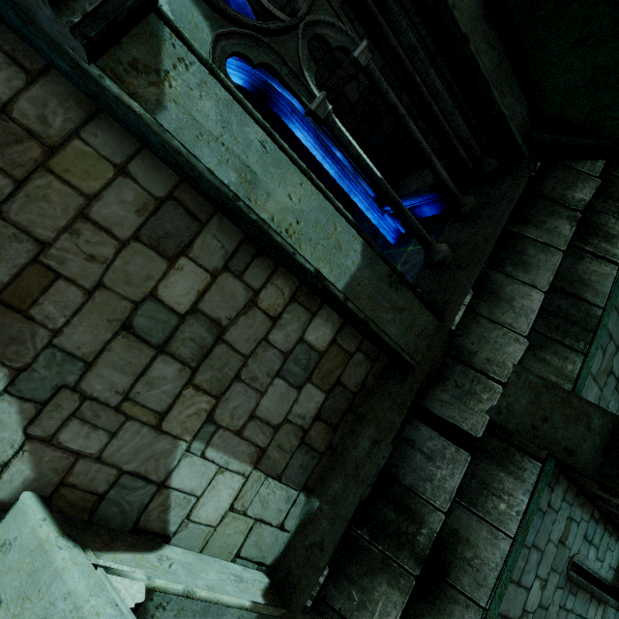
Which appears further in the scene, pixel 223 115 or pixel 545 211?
pixel 545 211

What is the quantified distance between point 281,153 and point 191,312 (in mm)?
1473

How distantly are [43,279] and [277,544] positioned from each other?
314 centimetres

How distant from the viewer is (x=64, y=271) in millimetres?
2162

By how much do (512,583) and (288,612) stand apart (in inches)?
99.5

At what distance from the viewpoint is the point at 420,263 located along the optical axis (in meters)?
6.02

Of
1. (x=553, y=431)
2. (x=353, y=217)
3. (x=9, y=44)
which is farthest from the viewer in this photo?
(x=353, y=217)

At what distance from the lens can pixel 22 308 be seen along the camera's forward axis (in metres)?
2.07

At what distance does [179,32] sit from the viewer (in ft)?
6.59

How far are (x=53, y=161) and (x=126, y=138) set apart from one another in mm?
493

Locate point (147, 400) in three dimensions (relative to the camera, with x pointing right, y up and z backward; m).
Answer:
(-1.29, -0.73, -2.46)

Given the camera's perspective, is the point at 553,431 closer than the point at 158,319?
No

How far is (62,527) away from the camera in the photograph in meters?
2.04

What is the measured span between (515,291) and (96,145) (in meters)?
4.32

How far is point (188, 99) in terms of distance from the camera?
2076 millimetres

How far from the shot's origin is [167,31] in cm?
199

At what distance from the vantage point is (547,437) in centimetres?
313

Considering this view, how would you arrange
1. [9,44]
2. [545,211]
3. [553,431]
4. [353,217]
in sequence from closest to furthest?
[9,44] < [553,431] < [545,211] < [353,217]

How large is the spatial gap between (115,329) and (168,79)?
5.78ft

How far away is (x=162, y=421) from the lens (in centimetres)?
252

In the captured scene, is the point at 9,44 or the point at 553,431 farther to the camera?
the point at 553,431

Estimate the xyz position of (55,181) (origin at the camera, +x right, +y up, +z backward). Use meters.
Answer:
(-1.73, 0.87, -2.11)

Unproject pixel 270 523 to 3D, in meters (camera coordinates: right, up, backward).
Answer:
(-0.39, -2.12, -3.07)
